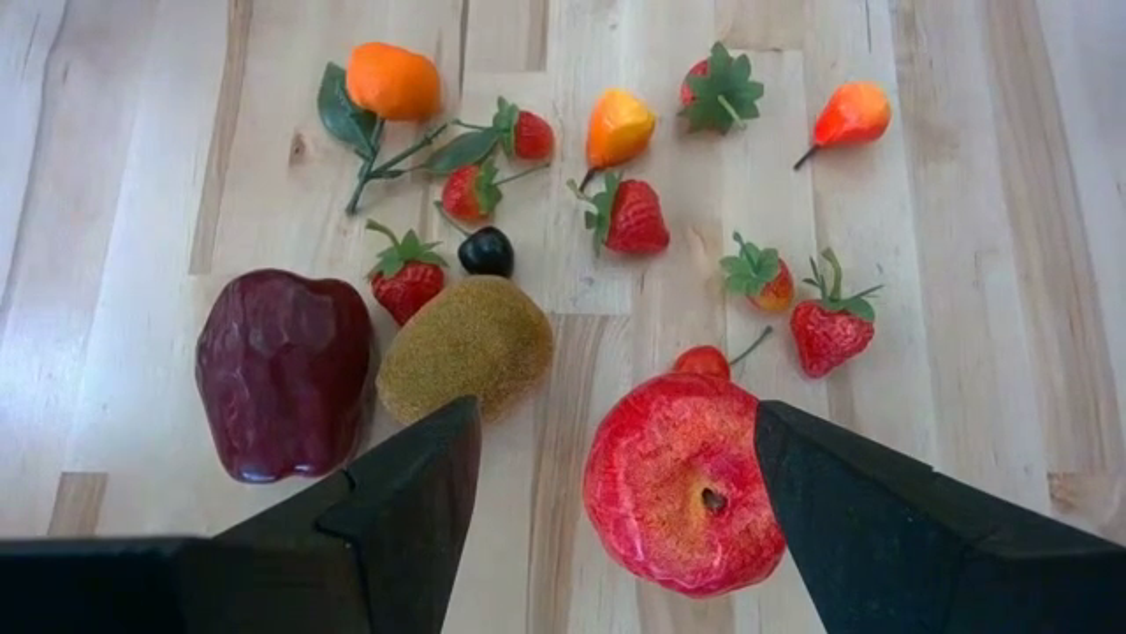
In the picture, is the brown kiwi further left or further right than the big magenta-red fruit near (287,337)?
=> right
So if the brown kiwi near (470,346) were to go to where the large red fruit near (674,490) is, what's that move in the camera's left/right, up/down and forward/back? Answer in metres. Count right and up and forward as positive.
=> (+0.071, -0.046, -0.028)
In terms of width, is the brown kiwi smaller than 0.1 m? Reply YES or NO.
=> YES
